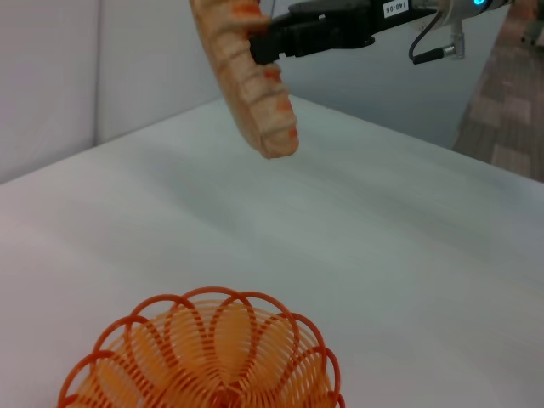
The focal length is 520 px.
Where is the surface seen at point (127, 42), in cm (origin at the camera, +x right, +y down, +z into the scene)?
(-14.0, -16.6, 52.8)

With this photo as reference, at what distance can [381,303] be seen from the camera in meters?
0.416

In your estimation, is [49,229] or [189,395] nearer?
[189,395]

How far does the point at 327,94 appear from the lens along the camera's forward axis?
829 mm

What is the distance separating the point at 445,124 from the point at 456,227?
11.25 inches

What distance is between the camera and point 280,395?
0.298 metres

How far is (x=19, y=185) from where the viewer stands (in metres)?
0.454

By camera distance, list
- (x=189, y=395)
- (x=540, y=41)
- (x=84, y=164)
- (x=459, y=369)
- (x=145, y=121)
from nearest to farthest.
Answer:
(x=189, y=395) → (x=459, y=369) → (x=84, y=164) → (x=145, y=121) → (x=540, y=41)

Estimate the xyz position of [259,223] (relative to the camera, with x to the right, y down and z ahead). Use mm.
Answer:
(-6, 16, 483)

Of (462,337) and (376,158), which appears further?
(376,158)

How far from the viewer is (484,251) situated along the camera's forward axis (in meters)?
0.528

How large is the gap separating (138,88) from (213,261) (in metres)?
0.253

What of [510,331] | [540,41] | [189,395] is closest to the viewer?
[189,395]

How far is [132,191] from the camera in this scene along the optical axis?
1.594ft

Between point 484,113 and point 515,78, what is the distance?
130.7cm

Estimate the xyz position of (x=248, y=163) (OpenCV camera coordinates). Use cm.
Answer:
(-2.0, -4.9, 59.0)

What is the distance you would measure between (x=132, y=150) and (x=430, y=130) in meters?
0.470

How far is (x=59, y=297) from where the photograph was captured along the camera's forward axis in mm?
350

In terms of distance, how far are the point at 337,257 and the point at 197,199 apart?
14.4 centimetres

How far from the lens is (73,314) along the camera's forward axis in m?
0.338

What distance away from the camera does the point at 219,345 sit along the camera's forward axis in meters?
0.312

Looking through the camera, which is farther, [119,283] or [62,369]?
[119,283]

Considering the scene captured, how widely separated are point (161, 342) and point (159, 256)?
125 mm
